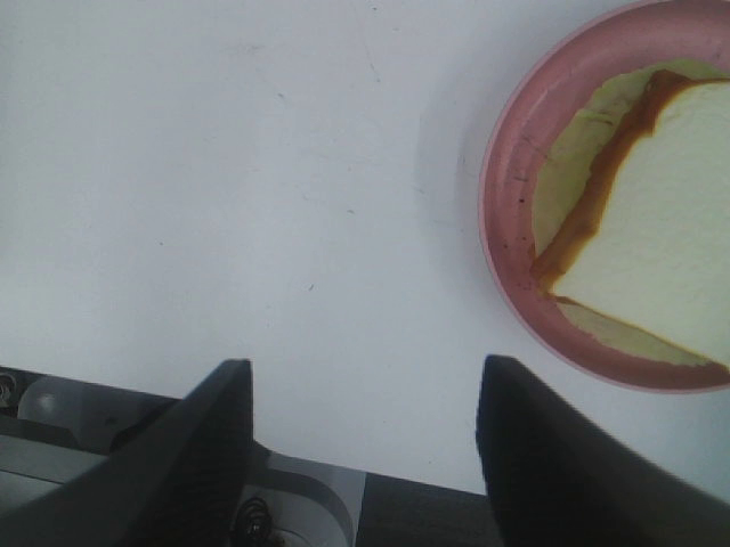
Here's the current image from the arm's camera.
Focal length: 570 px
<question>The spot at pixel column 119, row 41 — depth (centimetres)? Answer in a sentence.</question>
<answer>From the viewpoint of this photo, the spot at pixel column 119, row 41 is 35.5 cm away.</answer>
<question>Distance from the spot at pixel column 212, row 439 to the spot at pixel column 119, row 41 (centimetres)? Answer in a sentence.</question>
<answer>The direct distance between the spot at pixel column 119, row 41 and the spot at pixel column 212, row 439 works out to 33.4 cm.</answer>
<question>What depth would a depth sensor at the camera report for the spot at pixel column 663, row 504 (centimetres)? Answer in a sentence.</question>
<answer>The spot at pixel column 663, row 504 is at a depth of 6.8 cm.</answer>
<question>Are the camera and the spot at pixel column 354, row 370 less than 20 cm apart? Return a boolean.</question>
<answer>false</answer>
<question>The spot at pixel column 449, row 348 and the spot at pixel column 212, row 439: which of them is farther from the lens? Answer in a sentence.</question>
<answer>Between the spot at pixel column 449, row 348 and the spot at pixel column 212, row 439, the object deeper in the scene is the spot at pixel column 449, row 348.</answer>
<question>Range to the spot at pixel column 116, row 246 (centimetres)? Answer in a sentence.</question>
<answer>Relative to the camera, the spot at pixel column 116, row 246 sits at a depth of 36.9 cm.</answer>
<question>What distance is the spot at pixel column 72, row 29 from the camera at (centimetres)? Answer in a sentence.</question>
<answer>The camera depth at the spot at pixel column 72, row 29 is 35.7 cm.</answer>
